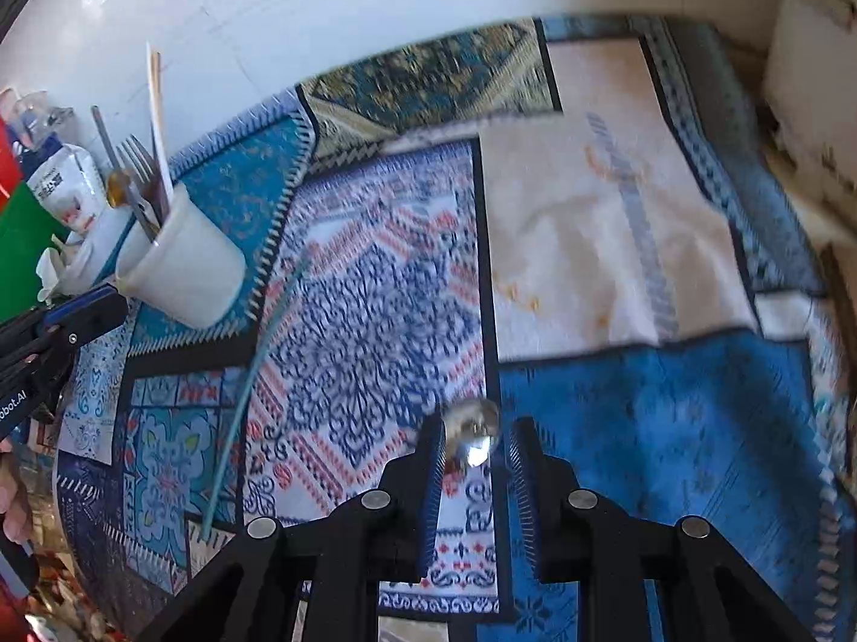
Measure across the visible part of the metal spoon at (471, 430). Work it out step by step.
Physical size ≈ 3.5 cm
Edges: (470, 398), (474, 466)
Size in pixels = sqrt((474 - 470)^2 + (466 - 398)^2) = 68 px
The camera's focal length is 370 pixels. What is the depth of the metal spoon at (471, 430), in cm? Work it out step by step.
Depth = focal length * physical size / size in pixels = 370 * 3.5 / 68 = 19.0 cm
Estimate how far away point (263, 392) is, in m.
0.224
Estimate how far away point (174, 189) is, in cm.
20.1
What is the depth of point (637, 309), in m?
0.194
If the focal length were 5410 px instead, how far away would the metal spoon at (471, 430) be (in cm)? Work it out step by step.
Depth = focal length * physical size / size in pixels = 5410 * 3.5 / 68 = 278.5 cm
